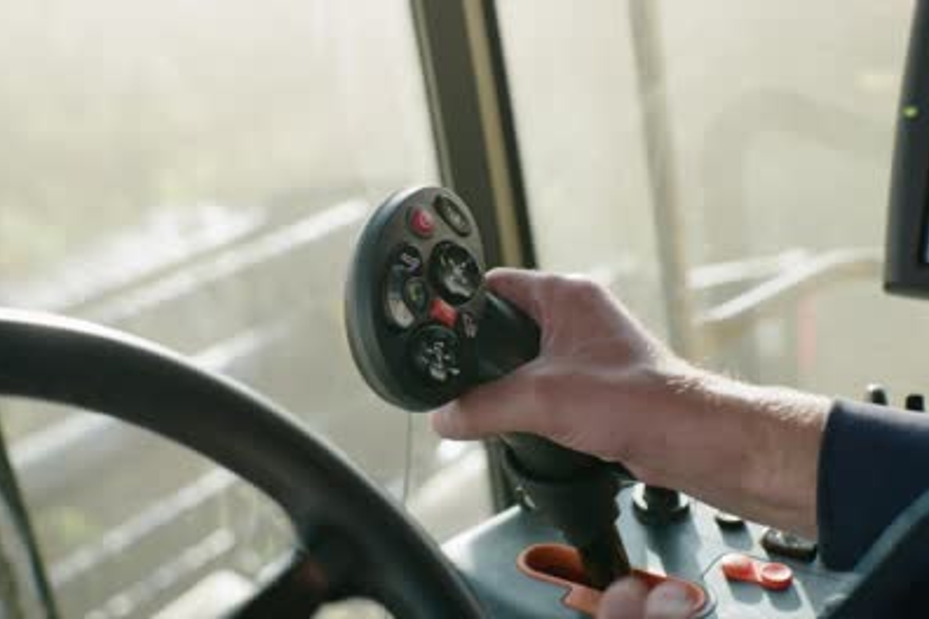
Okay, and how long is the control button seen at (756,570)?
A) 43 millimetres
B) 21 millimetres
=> A)
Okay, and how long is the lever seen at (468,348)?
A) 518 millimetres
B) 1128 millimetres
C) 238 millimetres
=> C)
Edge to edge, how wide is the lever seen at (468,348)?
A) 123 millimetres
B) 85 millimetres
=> B)
